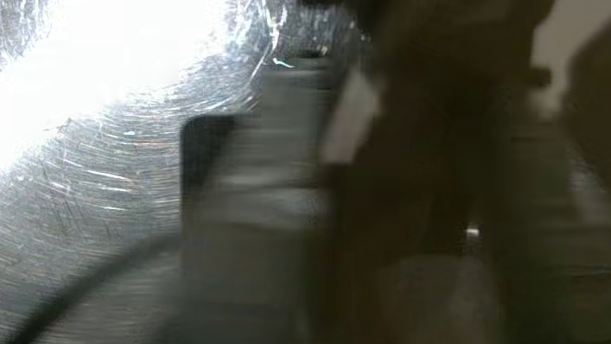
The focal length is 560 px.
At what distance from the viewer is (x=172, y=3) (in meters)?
0.115

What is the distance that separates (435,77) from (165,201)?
0.067 meters

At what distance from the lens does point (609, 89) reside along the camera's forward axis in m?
0.120

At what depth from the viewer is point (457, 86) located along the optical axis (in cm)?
12.2

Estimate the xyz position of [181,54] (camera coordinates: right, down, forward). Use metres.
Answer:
(-0.026, -0.025, 0.119)

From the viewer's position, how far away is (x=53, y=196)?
12.8 centimetres

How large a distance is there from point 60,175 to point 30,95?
18 millimetres

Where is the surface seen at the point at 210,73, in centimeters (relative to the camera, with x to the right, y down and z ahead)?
(-2.0, -2.1, 12.1)

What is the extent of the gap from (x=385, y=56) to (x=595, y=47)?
47 millimetres

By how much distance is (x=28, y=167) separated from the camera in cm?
12.6

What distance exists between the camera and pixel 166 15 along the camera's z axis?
0.381ft

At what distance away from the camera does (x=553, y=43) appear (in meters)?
0.116

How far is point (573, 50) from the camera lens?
0.117 metres

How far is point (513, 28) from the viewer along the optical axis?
0.114 metres

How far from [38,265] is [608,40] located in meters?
0.138

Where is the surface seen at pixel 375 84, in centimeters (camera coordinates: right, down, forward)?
(1.5, -1.9, 11.9)

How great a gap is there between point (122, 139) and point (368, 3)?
0.200 ft

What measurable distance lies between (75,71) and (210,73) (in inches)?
1.09
